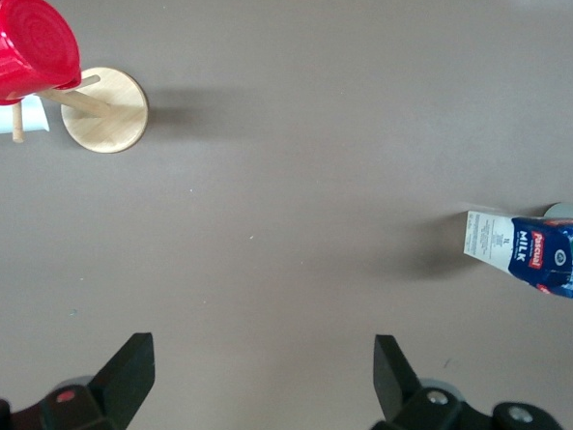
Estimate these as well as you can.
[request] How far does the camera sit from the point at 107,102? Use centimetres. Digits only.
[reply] 55.5
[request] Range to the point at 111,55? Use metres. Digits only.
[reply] 0.555
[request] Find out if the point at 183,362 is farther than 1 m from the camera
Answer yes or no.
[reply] No.
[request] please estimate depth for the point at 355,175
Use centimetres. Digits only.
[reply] 58.8
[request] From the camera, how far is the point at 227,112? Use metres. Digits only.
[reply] 0.570
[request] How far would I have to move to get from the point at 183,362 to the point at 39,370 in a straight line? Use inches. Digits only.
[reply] 9.3
